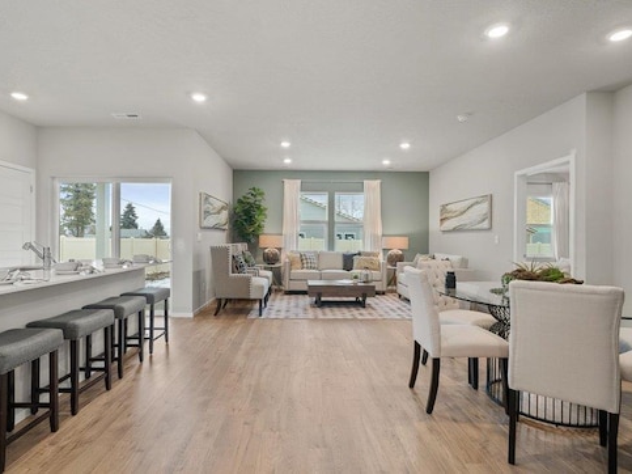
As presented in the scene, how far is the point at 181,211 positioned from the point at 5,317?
3.52m

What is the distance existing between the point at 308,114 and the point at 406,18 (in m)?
2.30

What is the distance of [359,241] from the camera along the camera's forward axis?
31.1 feet

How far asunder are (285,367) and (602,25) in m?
3.61

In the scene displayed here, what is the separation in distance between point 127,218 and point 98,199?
489mm

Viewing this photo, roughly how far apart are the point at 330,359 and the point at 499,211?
3.82 m

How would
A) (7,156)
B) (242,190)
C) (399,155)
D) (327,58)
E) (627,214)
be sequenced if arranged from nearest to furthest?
(327,58), (627,214), (7,156), (399,155), (242,190)

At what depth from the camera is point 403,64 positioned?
11.8 ft

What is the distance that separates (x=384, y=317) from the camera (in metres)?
5.86

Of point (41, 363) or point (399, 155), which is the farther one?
point (399, 155)

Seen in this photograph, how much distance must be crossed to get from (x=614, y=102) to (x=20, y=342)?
552 centimetres

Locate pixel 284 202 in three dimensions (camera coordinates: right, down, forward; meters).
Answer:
(-0.74, -0.80, 9.23)

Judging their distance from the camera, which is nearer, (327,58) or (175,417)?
(175,417)

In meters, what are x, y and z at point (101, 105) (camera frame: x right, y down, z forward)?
(-2.54, -1.56, 4.63)

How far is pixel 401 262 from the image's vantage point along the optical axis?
832 centimetres

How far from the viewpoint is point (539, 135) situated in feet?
16.7

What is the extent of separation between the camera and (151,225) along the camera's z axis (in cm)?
578

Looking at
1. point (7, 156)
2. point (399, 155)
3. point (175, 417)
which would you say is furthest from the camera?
point (399, 155)

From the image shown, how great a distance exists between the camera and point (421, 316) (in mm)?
2808

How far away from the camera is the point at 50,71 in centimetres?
366

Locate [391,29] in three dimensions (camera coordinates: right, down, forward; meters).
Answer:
(0.56, -1.54, 2.99)

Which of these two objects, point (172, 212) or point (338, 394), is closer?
point (338, 394)

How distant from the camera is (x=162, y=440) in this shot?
2.24m
